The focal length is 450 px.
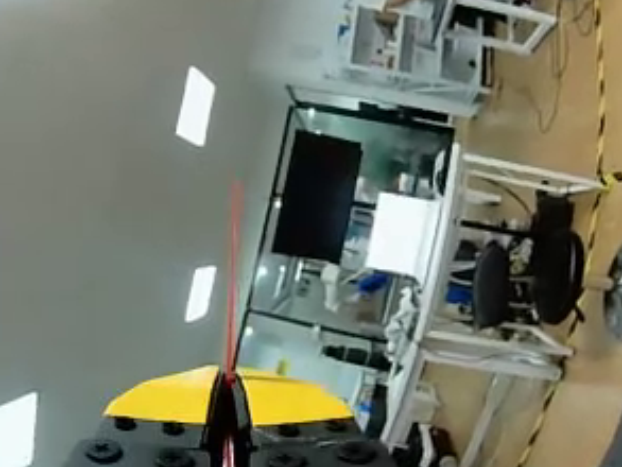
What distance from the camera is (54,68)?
1841 millimetres

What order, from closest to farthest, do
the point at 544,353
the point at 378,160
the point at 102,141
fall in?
the point at 544,353
the point at 102,141
the point at 378,160

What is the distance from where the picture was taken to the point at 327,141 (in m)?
2.160

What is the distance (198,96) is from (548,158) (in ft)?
9.091

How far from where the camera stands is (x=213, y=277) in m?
5.028

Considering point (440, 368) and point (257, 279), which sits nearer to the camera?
point (440, 368)

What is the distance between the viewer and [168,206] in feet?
11.610

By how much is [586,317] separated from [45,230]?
8.809 feet

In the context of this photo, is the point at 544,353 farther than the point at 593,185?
Yes

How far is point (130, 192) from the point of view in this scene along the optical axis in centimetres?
291.3

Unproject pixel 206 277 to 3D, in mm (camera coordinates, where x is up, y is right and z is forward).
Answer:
(-485, -1121, 4788)

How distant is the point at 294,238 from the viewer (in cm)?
219.7

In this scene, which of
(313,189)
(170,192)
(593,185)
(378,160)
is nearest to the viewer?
(593,185)

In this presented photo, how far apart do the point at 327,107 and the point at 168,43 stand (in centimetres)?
334.1

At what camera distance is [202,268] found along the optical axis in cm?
463.5

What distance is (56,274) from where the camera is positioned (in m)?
2.280

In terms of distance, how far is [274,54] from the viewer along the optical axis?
4.676 m

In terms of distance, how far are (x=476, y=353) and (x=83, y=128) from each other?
7.594ft

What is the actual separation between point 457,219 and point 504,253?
24.8 cm

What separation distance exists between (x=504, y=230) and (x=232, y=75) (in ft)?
10.132

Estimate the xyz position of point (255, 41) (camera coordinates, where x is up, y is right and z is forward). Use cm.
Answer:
(214.3, -57.5, 466.4)

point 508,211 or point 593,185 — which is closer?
point 593,185

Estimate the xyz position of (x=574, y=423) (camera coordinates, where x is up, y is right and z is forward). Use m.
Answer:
(-0.790, 1.097, 1.479)
